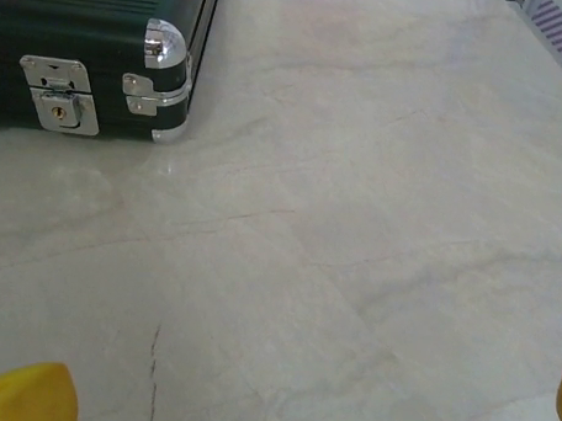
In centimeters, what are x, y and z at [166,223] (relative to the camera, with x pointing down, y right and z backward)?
(0.6, -5.2, -22.4)

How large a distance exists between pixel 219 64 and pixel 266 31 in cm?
5.6

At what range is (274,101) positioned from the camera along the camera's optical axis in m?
0.291

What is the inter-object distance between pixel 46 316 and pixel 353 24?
0.962 ft

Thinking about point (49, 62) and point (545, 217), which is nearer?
point (49, 62)

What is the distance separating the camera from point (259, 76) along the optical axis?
30.6 centimetres

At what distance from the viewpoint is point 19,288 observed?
0.195 m

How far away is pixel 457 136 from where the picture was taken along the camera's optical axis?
291 mm

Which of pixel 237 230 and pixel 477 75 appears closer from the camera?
pixel 237 230

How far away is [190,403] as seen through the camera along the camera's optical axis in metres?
0.174

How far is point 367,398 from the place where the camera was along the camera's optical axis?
0.182 meters

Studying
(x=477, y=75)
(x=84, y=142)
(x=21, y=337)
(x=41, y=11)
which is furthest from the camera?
(x=477, y=75)

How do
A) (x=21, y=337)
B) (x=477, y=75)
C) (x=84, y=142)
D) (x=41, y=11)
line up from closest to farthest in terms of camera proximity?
1. (x=21, y=337)
2. (x=41, y=11)
3. (x=84, y=142)
4. (x=477, y=75)

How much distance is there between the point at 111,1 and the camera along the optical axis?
0.713ft

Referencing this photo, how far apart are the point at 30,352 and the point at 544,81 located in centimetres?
36.4

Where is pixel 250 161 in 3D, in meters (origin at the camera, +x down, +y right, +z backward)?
(-0.026, -0.015, -0.255)

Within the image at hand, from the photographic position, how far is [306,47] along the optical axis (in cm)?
33.6

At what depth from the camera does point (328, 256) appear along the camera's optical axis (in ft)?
0.728

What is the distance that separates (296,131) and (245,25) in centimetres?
11.6

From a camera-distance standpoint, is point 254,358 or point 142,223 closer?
point 254,358

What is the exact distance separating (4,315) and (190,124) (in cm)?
13.1

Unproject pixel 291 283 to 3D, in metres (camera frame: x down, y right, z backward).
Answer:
(0.032, 0.005, -0.210)

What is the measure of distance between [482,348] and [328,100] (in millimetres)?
170
